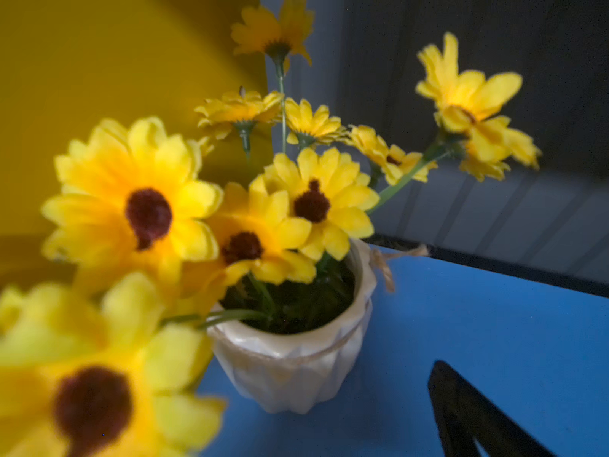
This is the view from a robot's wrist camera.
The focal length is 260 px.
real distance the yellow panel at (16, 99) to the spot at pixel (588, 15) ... 351 millimetres
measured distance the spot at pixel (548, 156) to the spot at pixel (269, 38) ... 319 millimetres
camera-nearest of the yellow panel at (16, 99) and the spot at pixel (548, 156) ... the yellow panel at (16, 99)
